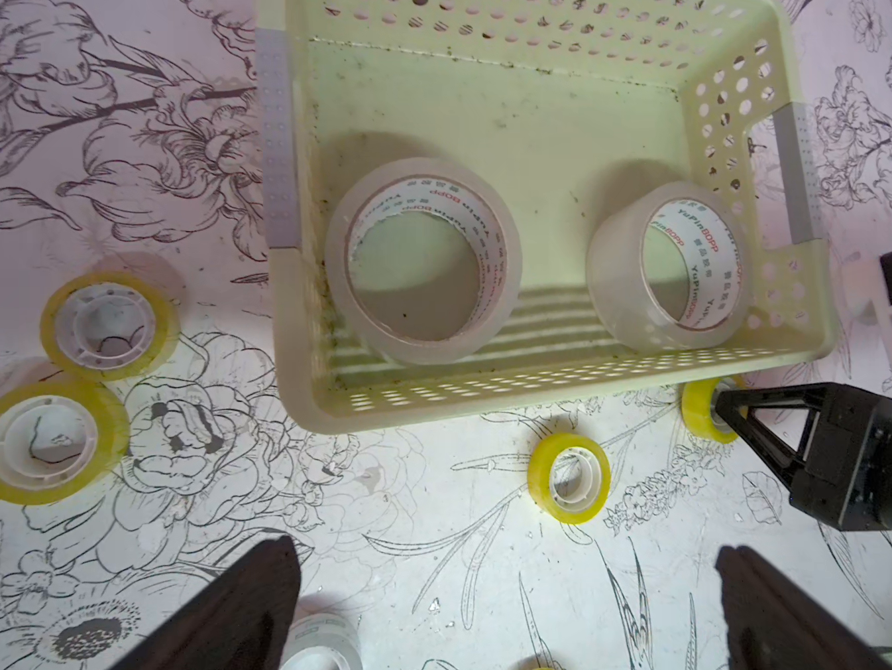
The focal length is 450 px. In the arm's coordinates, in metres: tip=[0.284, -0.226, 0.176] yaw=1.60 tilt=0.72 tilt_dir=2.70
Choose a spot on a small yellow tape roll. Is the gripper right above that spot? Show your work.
Small yellow tape roll: at (574, 507)
Where the gripper would land: (396, 460)
Gap right in the picture ≈ 0.102 m
Gap up in the picture ≈ -0.029 m
Picture right, in the arm's axes = (cos(yaw), sin(yaw)) = (cos(1.60), sin(1.60)) = (-0.029, 1.000)
Picture up, in the arm's axes = (-sin(yaw), cos(yaw)) = (-1.000, -0.029)
Move = gap right × picture right + gap up × picture up = 0.102 × (-0.029, 1.000) + (-0.029) × (-1.000, -0.029) = (0.026, 0.103) m
Target = tip + move = (0.284, -0.226) + (0.026, 0.103) = (0.310, -0.123) m
Length of the move = √(0.026² + 0.103²) = 0.106 m
Lined up (within 0.02 m)? 0.106 ≥ 0.02, so no
